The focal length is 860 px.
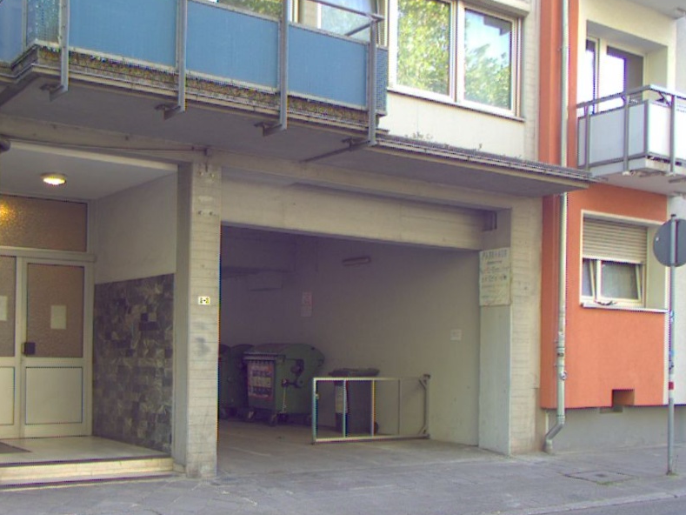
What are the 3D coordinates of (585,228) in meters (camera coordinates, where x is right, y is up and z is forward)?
(3.65, 0.39, 14.25)

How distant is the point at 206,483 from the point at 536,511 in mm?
3257

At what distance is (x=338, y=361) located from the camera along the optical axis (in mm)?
14788

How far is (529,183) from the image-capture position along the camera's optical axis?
12.5 meters

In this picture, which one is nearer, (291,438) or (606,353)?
(291,438)

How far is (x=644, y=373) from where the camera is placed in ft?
47.7

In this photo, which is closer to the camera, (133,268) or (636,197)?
(133,268)

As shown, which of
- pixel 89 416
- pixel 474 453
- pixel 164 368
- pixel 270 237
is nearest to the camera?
pixel 164 368

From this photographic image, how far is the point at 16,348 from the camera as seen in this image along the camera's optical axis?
34.1ft

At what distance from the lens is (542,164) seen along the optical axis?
1184cm

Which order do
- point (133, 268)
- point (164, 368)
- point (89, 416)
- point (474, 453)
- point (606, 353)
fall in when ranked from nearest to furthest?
point (164, 368), point (133, 268), point (89, 416), point (474, 453), point (606, 353)

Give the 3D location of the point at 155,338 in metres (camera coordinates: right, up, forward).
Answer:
(-2.14, -0.88, 9.55)

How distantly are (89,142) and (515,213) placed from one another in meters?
6.58

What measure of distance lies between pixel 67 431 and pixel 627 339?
8.70m

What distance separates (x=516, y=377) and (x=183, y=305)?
18.3 feet

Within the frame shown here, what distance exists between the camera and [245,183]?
10616mm

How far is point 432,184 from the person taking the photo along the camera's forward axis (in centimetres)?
1190

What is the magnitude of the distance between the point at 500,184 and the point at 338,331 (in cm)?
434

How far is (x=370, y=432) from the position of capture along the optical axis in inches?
529

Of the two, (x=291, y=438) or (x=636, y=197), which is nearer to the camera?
(x=291, y=438)

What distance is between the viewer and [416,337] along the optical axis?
14.2 metres

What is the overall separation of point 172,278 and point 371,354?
6.08 m

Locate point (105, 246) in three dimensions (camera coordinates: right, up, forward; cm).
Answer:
(-308, 15, 1085)
